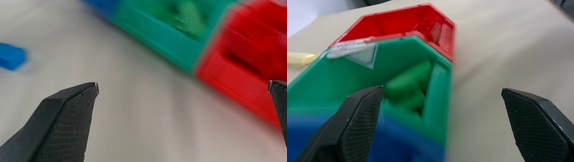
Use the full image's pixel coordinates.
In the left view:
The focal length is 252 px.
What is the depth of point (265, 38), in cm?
24.2
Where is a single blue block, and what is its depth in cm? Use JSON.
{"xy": [4, 55], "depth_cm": 24.8}
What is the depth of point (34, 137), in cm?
6.0
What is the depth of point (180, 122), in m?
0.220
